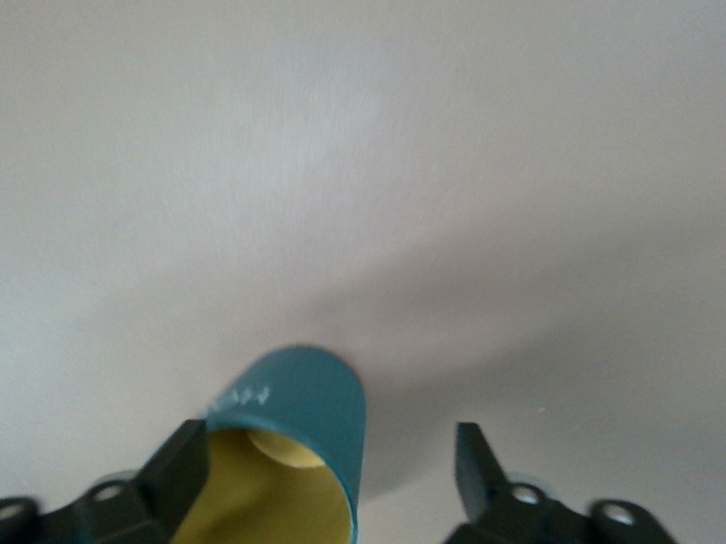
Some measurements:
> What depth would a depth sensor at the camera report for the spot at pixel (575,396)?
24.0 cm
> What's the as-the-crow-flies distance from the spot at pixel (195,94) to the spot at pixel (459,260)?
16.9 cm
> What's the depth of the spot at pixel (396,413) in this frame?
25.2 cm
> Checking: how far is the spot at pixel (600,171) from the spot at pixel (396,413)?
17.0 cm
